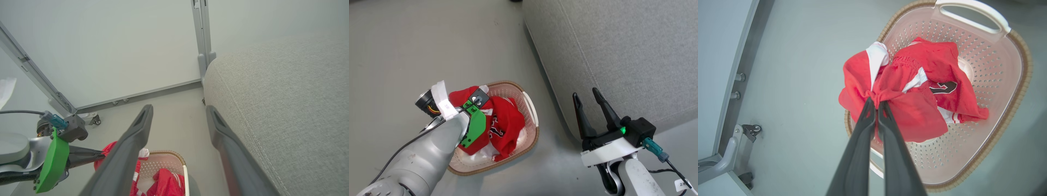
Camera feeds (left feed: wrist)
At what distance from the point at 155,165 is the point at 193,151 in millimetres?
180

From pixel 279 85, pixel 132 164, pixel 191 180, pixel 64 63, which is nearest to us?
pixel 132 164

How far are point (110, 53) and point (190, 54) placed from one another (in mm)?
455

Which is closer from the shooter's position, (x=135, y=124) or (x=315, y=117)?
(x=135, y=124)

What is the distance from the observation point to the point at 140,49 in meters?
0.749

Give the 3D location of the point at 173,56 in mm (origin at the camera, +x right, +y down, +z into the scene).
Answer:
(-6, -245, 777)

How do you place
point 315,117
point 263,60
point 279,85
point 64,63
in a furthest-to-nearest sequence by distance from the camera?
point 64,63, point 263,60, point 279,85, point 315,117

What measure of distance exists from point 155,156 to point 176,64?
547 mm

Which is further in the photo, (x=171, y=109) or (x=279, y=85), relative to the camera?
(x=171, y=109)

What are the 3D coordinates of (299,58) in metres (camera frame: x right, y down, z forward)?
(0.280, -0.087, 0.284)

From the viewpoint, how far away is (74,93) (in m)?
0.900

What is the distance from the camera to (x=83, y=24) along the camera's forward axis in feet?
2.163

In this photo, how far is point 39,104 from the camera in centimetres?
70.5

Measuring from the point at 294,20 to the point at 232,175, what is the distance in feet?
3.187

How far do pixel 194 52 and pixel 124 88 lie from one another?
50.8 cm

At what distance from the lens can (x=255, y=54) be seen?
36.6 centimetres

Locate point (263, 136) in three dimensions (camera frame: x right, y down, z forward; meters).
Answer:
(0.138, 0.059, 0.203)

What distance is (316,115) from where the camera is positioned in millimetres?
183

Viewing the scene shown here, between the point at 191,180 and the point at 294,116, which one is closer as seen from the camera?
the point at 294,116

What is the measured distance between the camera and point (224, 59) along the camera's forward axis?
42.1cm

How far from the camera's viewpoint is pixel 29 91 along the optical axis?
66.7 cm

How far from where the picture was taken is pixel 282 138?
0.604 ft

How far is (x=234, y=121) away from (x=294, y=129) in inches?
3.73
